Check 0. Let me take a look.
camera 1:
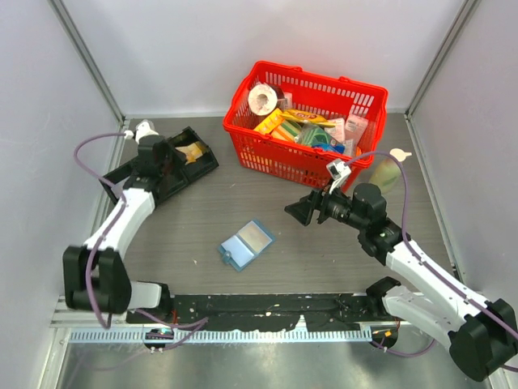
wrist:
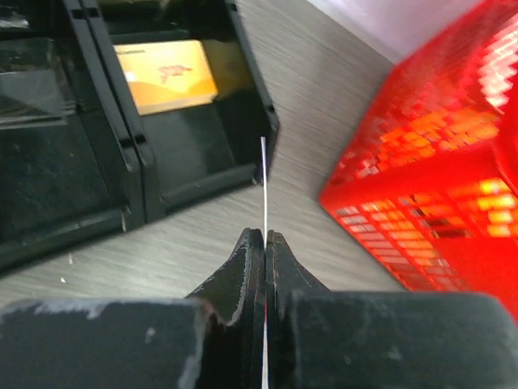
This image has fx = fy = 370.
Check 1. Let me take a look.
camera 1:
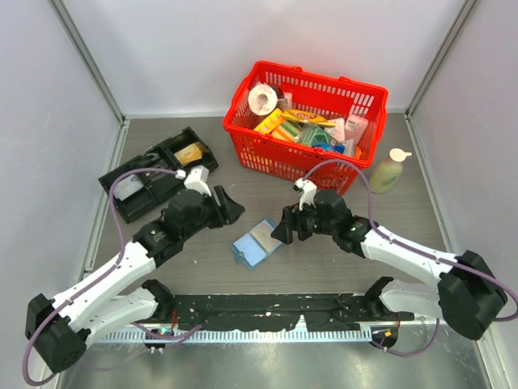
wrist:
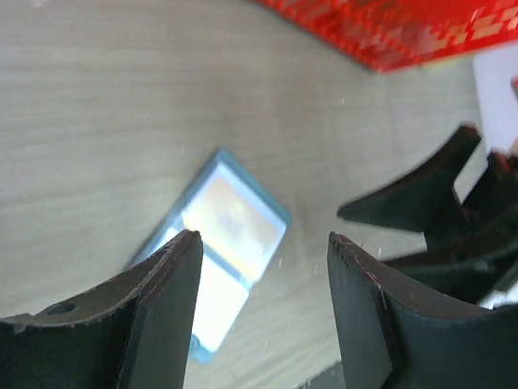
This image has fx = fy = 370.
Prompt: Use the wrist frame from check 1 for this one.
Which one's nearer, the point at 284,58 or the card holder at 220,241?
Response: the card holder at 220,241

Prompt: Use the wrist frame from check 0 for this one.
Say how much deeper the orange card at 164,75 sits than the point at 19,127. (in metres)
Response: around 0.047m

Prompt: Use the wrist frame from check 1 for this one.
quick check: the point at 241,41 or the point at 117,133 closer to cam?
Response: the point at 117,133

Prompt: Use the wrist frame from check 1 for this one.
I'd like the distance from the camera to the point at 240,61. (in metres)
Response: around 0.359m

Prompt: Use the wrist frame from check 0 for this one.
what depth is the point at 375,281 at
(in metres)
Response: around 0.434m

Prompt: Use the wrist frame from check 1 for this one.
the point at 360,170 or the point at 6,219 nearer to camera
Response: the point at 6,219

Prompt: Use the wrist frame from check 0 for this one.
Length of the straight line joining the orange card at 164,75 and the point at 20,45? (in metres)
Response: around 0.107m

